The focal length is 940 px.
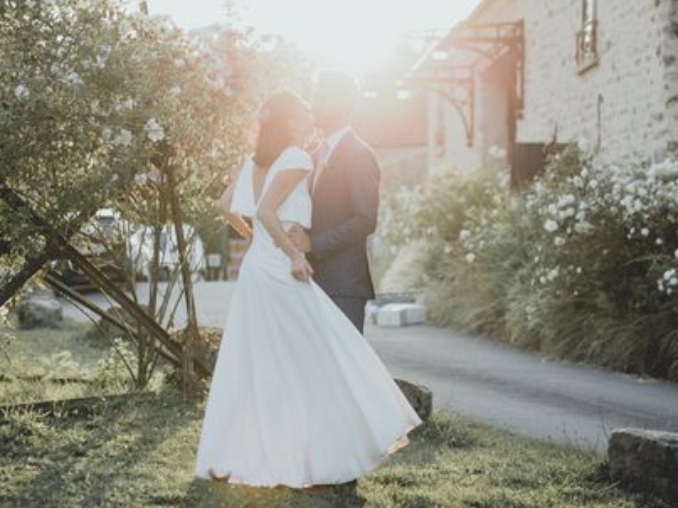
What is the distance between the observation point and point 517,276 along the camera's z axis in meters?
11.0

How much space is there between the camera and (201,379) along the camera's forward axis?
6.52m

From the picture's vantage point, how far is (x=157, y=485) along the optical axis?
14.4 feet

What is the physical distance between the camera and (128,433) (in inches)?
212

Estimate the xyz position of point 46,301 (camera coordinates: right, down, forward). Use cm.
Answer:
(-367, 60, 1173)

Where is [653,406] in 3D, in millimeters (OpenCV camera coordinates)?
(2271, 1095, 6992)

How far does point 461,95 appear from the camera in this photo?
25.0 metres

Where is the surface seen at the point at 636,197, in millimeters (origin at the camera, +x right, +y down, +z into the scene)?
(2992, -572, 9610)

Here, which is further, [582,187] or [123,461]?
[582,187]

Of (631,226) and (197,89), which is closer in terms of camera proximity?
(197,89)

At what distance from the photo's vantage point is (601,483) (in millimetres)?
4656

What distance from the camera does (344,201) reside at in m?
5.09

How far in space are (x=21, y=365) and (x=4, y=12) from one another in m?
3.43

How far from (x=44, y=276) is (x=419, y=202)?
34.8ft

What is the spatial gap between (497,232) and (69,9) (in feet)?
24.6

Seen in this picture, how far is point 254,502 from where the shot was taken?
163 inches

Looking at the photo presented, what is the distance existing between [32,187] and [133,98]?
80 centimetres

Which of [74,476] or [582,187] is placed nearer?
[74,476]

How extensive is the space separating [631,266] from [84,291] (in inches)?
360

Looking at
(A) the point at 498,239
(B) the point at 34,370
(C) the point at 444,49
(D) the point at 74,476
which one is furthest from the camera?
(C) the point at 444,49

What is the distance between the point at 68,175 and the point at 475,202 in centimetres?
1011

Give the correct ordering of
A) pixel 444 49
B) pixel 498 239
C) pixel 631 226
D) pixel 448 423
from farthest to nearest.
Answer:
pixel 444 49 > pixel 498 239 > pixel 631 226 > pixel 448 423

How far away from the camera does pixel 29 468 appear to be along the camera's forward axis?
15.2ft
